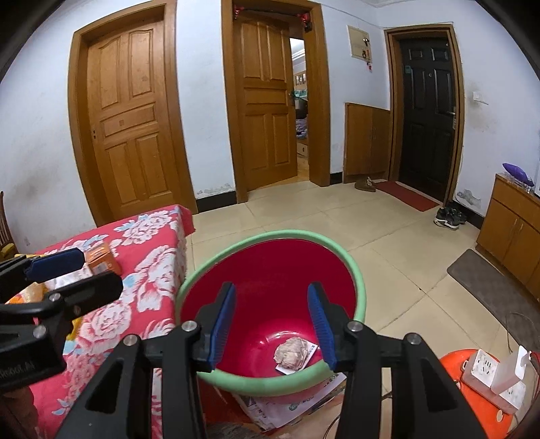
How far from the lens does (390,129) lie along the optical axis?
1891 mm

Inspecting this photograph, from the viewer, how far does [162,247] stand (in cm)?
30.3

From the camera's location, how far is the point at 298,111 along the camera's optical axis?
2706 mm

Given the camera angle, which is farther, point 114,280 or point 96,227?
point 96,227

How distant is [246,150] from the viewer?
1.821 meters

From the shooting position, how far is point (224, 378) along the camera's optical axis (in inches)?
5.80

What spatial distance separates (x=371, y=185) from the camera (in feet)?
6.214

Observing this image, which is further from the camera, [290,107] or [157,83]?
[290,107]

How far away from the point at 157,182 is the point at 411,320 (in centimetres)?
202.2

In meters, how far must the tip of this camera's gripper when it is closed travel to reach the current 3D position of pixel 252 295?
0.254

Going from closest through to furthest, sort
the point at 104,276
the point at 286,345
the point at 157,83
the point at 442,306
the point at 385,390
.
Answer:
the point at 104,276
the point at 286,345
the point at 385,390
the point at 442,306
the point at 157,83

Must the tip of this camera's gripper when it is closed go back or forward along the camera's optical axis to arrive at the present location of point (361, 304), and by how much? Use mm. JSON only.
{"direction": "forward", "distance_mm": 67}

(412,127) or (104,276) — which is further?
(412,127)

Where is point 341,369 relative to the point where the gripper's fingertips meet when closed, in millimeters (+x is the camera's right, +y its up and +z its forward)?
(26, -15, -65)

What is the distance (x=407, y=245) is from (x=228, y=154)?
1.467 m

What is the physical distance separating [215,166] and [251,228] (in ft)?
1.979

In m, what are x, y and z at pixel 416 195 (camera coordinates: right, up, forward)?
(1.570, 0.428, 1.799)

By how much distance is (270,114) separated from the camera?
1.817 m

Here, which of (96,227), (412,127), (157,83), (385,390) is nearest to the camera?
(385,390)

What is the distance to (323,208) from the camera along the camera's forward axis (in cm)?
161.2

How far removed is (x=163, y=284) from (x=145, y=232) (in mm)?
178

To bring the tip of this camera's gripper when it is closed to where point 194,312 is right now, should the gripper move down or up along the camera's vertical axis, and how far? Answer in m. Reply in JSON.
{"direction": "down", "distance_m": 0.074}

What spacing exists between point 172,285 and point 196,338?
0.609ft

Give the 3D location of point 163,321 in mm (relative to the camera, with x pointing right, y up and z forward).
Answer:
(-111, -90, 182)

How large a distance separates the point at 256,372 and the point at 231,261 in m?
0.228

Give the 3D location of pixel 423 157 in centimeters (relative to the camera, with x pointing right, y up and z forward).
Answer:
(169.6, 86.1, 172.1)

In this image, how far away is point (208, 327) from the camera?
7.9cm
